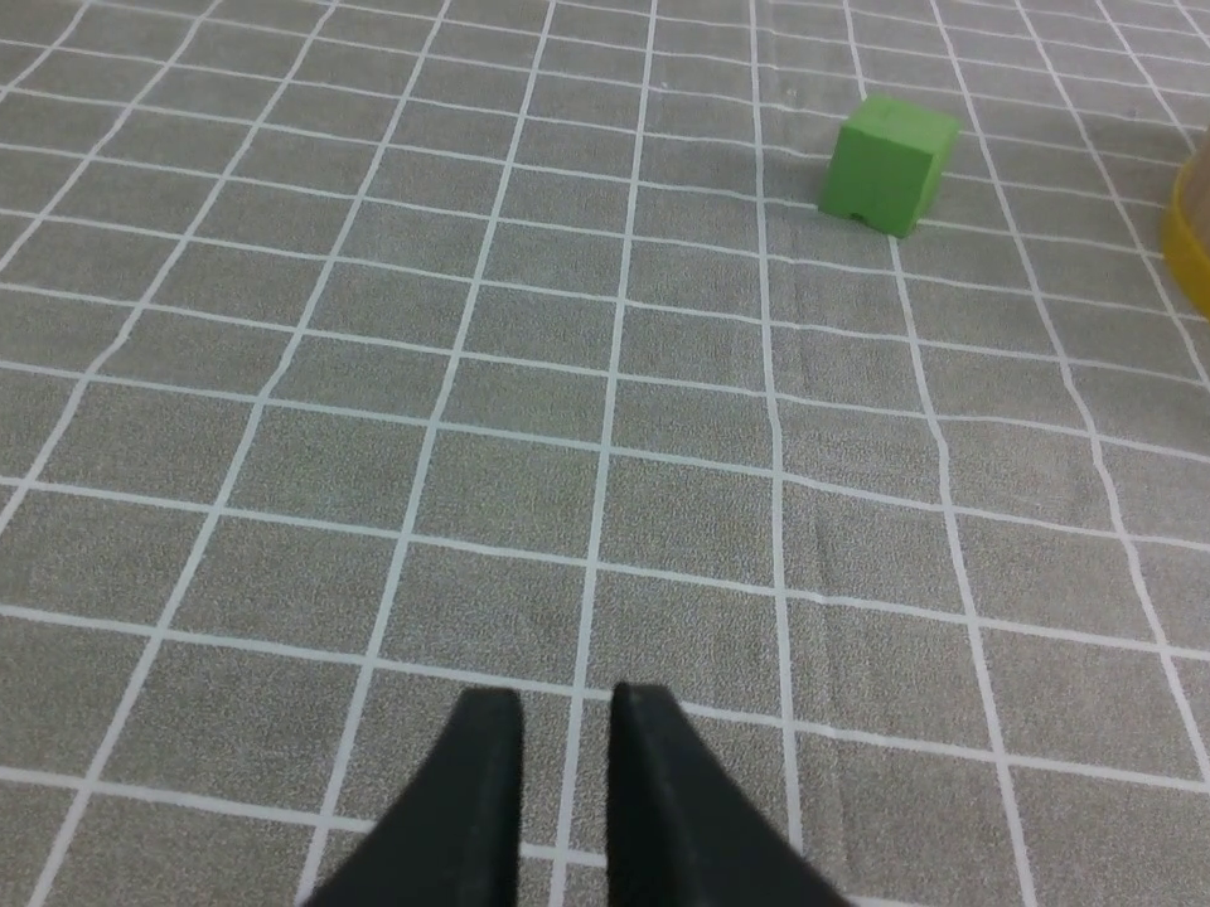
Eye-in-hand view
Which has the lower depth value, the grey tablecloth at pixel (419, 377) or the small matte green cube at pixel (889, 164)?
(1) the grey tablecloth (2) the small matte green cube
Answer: (1) the grey tablecloth
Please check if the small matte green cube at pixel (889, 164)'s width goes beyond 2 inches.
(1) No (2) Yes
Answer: (1) No
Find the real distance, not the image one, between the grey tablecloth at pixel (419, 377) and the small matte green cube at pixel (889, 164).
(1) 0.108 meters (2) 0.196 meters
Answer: (2) 0.196 meters
